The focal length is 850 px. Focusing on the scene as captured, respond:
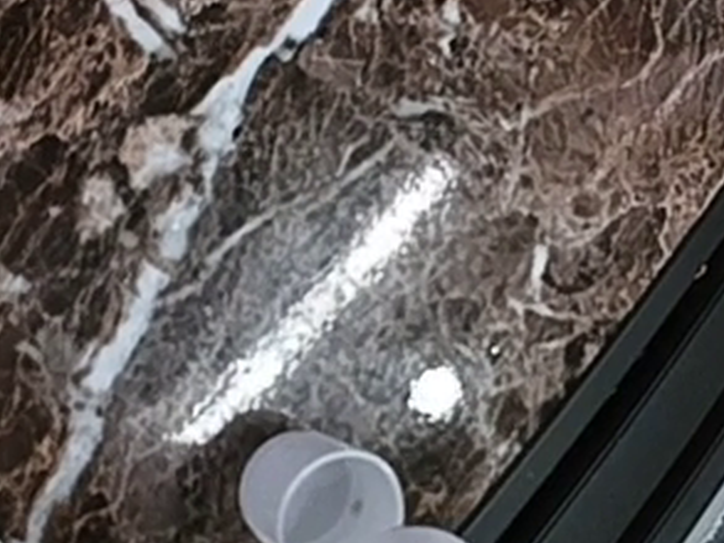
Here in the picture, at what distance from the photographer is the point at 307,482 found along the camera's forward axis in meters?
0.14

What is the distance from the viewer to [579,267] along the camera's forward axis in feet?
0.60

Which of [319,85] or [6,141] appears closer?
[6,141]

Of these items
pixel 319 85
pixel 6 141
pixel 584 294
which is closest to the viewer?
pixel 6 141

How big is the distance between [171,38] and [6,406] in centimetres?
6.9

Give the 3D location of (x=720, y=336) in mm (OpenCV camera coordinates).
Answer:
(91, 16, 203)

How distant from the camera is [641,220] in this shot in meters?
0.19

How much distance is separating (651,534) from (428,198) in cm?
10.3

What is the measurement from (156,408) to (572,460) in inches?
3.69

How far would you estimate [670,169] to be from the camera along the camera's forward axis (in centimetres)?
19.4

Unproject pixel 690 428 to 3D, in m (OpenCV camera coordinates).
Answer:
(0.082, 0.039, 0.199)

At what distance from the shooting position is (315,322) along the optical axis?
156 millimetres

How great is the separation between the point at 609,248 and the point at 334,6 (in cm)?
8.1

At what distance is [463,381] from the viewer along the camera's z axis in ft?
0.56

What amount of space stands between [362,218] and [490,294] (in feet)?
0.11

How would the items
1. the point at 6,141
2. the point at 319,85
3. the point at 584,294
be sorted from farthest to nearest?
the point at 584,294
the point at 319,85
the point at 6,141

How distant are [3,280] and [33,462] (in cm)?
3.1

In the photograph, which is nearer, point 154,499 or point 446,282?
point 154,499

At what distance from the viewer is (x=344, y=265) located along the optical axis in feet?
0.52

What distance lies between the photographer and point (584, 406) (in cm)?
18.4

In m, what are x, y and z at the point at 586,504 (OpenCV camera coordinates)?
(0.052, 0.054, 0.186)

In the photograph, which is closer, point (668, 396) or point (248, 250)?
point (248, 250)

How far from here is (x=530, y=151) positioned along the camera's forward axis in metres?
0.18
